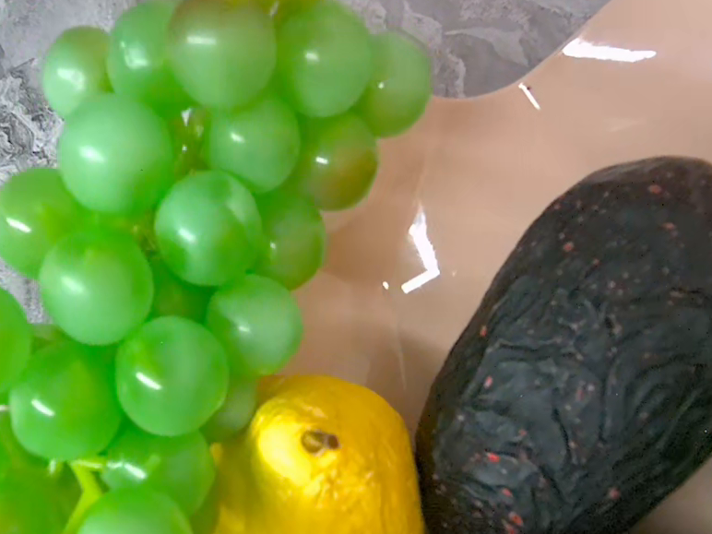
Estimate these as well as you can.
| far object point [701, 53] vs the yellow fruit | point [701, 53] |
